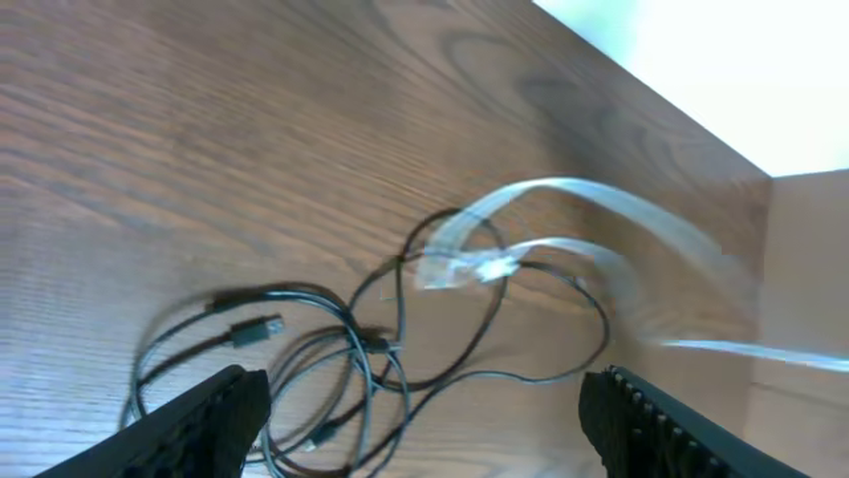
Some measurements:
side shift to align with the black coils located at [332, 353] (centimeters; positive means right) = -8
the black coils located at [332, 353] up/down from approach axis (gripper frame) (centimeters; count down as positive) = 17
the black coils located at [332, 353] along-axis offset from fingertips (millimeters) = 212
